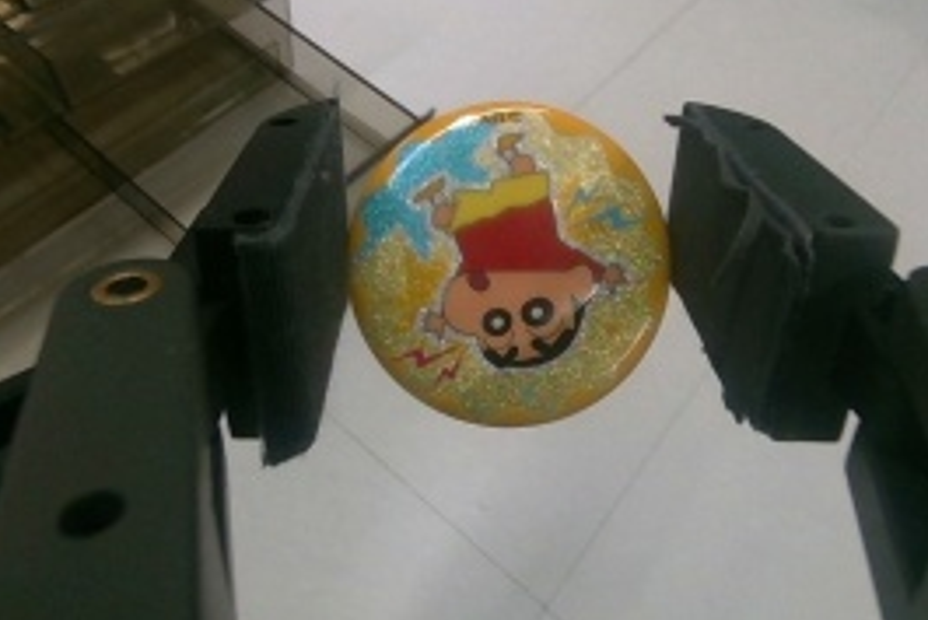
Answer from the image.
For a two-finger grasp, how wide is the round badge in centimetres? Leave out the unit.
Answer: 4.0
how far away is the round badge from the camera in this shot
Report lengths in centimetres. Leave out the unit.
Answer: 9.4
